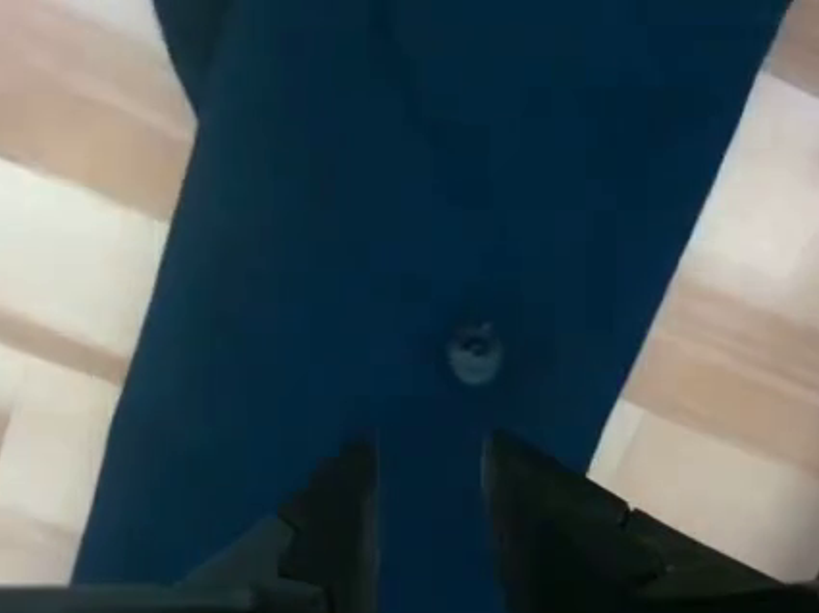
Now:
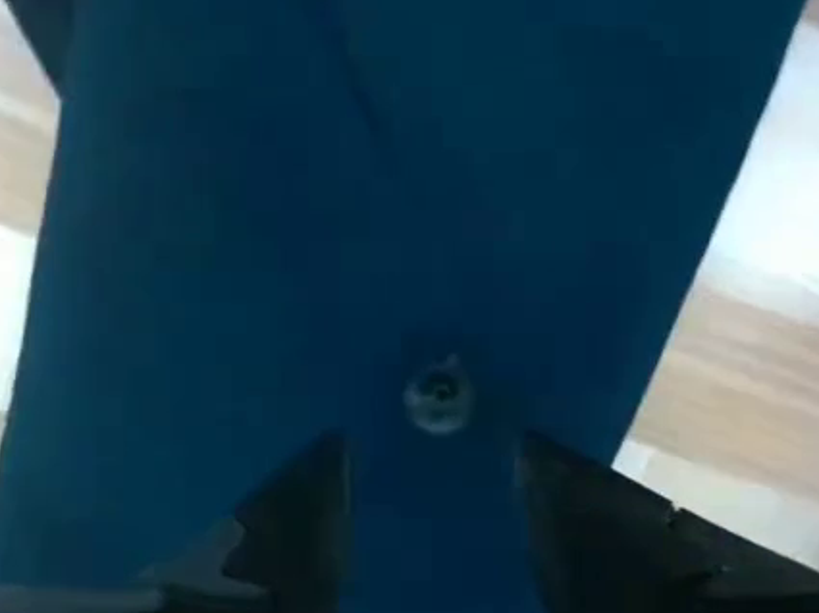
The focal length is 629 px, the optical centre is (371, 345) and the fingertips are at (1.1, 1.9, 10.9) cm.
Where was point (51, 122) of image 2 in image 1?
[187, 137]
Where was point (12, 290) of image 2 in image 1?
[142, 261]
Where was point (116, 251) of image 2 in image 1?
[226, 235]
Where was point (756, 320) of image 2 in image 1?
[732, 308]
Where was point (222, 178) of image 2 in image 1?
[313, 181]
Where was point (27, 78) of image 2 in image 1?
[172, 101]
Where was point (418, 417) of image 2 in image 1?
[457, 370]
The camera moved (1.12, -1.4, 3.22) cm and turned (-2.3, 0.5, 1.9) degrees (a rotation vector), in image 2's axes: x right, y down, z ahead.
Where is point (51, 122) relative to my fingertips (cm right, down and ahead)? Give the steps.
In image 1: (187, 137)
Lens distortion: small
Corrected for the turn = (187, 137) rotated by (2.3, -0.5, -1.9) degrees = (171, 114)
Shift in x = 171 − 51 = 120 px
Pixels from centre = 171 − 371 = -200 px
Depth = (focal length × move right − pixels from centre × move ahead) ÷ shift = (629 × 1.12 − (-200) × 3.22) ÷ 120 = (704.48 − (-644)) ÷ 120 = 1348.48 ÷ 120 = 11.2 cm
Right of the camera = (x − centre x) × depth ÷ focal length = (51 − 371) × 11.2 ÷ 629 = -5.7 cm
Down from the camera = (y − centre y) × depth ÷ focal length = (122 − 345) × 11.2 ÷ 629 = -4.0 cm
From the fingertips = (right, down, depth) − fingertips = (-5.7, -4.0, 11.2) − (1.1, 1.9, 10.9) = (-6.8, -5.9, 0.3) cm
Is that point where the fingertips would close? no
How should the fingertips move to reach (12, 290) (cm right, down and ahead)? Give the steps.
In image 1: (142, 261)
Lens distortion: small
Corrected for the turn = (142, 261) rotated by (2.3, -0.5, -1.9) degrees = (131, 243)
Shift in x = 131 − 12 = 119 px
Pixels from centre = 131 − 371 = -240 px
Depth = (focal length × move right − pixels from centre × move ahead) ÷ shift = (629 × 1.12 − (-240) × 3.22) ÷ 119 = (704.48 − (-772.8)) ÷ 119 = 1477.28 ÷ 119 = 12.4 cm
Right of the camera = (x − centre x) × depth ÷ focal length = (12 − 371) × 12.4 ÷ 629 = -7.1 cm
Down from the camera = (y − centre y) × depth ÷ focal length = (290 − 345) × 12.4 ÷ 629 = -1.1 cm
From the fingertips = (right, down, depth) − fingertips = (-7.1, -1.1, 12.4) − (1.1, 1.9, 10.9) = (-8.2, -3.0, 1.5) cm
Is that point where the fingertips would close? no
